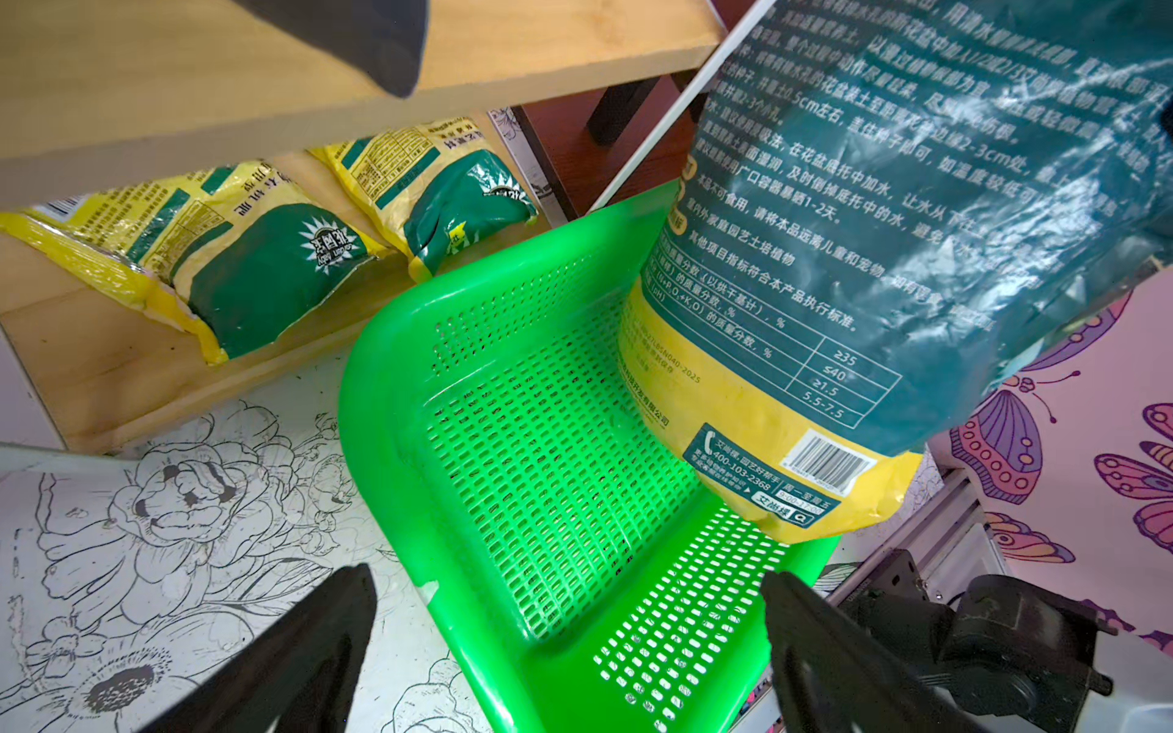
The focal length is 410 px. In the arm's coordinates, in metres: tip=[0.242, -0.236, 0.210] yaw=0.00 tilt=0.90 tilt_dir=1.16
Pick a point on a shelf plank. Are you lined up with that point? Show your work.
Shelf plank: pixel (144, 90)
Spot straight below the gripper: (465, 555)
Offset right in the image ≈ -0.094 m
Offset up in the image ≈ 0.089 m
Image right, in the arm's axes = (cos(yaw), sin(yaw)) = (cos(0.00), sin(0.00)) = (1.000, 0.000)
Image up, in the arm's axes = (-sin(yaw), cos(yaw)) = (0.000, 1.000)
Move = offset right × image right + offset up × image up = -0.094 × (1.000, 0.000) + 0.089 × (0.000, 1.000) = (-0.094, 0.089) m
New position = tip + move = (0.242, -0.236) + (-0.094, 0.089) = (0.148, -0.147) m
Length of the move = √((-0.094)² + 0.089²) = 0.129 m
Lined up (within 0.02 m)? 0.129 ≥ 0.02, so no
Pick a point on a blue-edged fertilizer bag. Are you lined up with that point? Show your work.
Blue-edged fertilizer bag: pixel (918, 207)
Spot straight below the gripper: (465, 555)
Offset right in the image ≈ 0.123 m
Offset up in the image ≈ 0.114 m
Image right, in the arm's axes = (cos(yaw), sin(yaw)) = (cos(0.00), sin(0.00)) = (1.000, 0.000)
Image up, in the arm's axes = (-sin(yaw), cos(yaw)) = (0.000, 1.000)
Move = offset right × image right + offset up × image up = 0.123 × (1.000, 0.000) + 0.114 × (0.000, 1.000) = (0.123, 0.114) m
New position = tip + move = (0.242, -0.236) + (0.123, 0.114) = (0.365, -0.122) m
Length of the move = √(0.123² + 0.114²) = 0.168 m
Lined up (within 0.02 m)? 0.168 ≥ 0.02, so no
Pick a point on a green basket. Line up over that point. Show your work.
Green basket: pixel (584, 568)
Spot straight below the gripper: (465, 555)
Offset right in the image ≈ 0.110 m
Offset up in the image ≈ -0.020 m
Image right, in the arm's axes = (cos(yaw), sin(yaw)) = (cos(0.00), sin(0.00)) = (1.000, 0.000)
Image up, in the arm's axes = (-sin(yaw), cos(yaw)) = (0.000, 1.000)
Move = offset right × image right + offset up × image up = 0.110 × (1.000, 0.000) + (-0.020) × (0.000, 1.000) = (0.110, -0.020) m
New position = tip + move = (0.242, -0.236) + (0.110, -0.020) = (0.352, -0.256) m
Length of the move = √(0.110² + (-0.020)²) = 0.112 m
Lined up before moving (within 0.02 m)? 0.112 ≥ 0.02, so no
